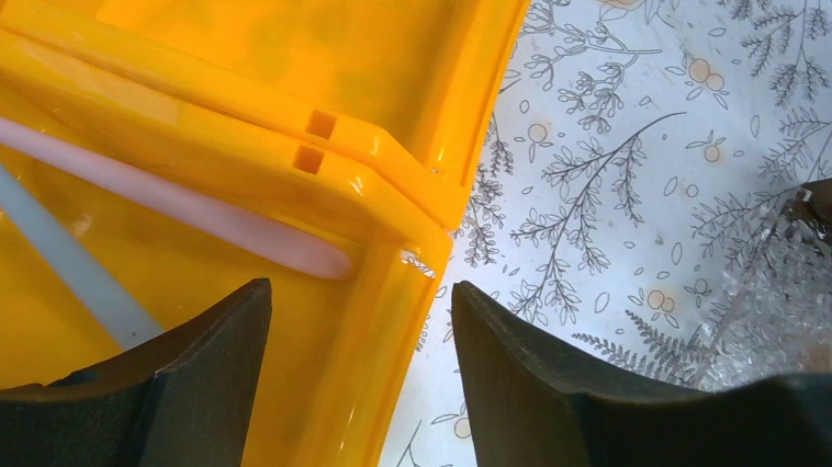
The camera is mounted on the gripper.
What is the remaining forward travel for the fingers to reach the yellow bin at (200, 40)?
For the fingertips to be even with the yellow bin at (200, 40), the arm must advance 110 mm.
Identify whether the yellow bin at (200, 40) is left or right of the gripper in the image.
Relative to my fingers, the yellow bin at (200, 40) is on my left.
